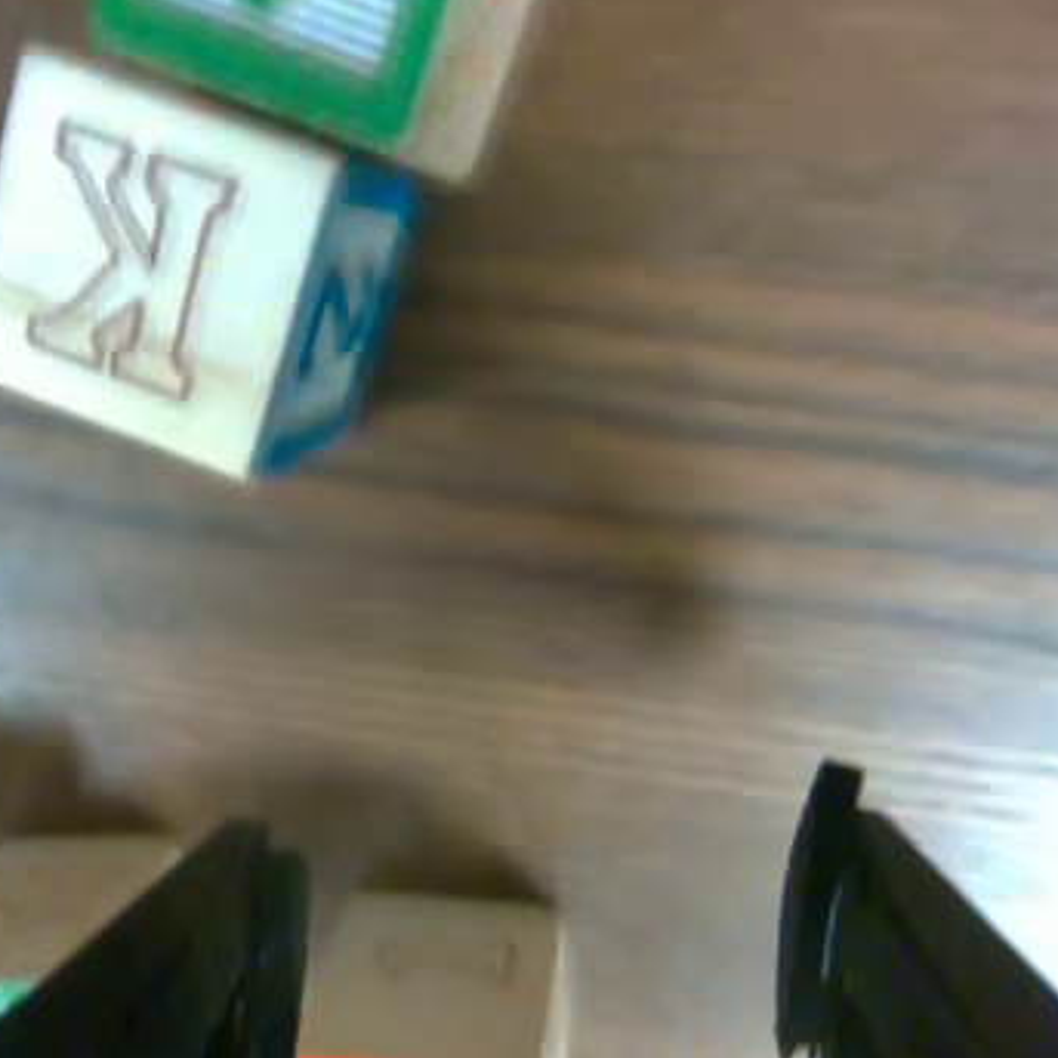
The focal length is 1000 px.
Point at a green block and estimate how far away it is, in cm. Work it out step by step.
Location: (294, 32)
Opposite edges: (121, 53), (436, 53)
Apparent span = 436 - 121 = 315 px
True span: about 2.7 cm
Distance = focal length * true span / apparent span = 1000 * 2.7 / 315 = 8.6 cm
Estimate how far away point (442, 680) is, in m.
0.13
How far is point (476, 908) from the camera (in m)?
0.13
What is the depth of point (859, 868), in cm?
7.6
